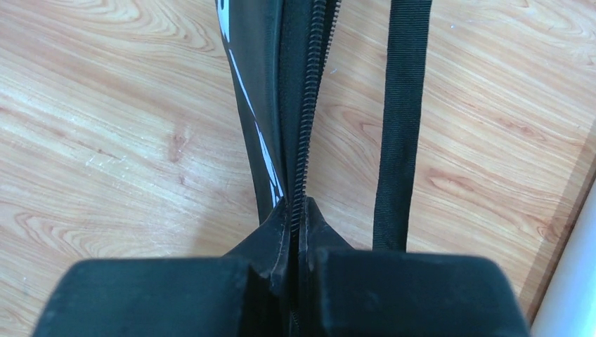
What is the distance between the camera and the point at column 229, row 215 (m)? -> Roughly 0.278 metres
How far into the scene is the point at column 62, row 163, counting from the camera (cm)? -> Roughly 26.6 centimetres
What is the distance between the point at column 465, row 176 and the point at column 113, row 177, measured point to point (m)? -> Roughly 0.332 metres
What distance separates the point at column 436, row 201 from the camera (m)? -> Roughly 0.293 metres
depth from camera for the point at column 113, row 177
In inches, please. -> Roughly 10.6 inches
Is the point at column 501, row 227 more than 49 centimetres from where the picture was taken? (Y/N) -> N
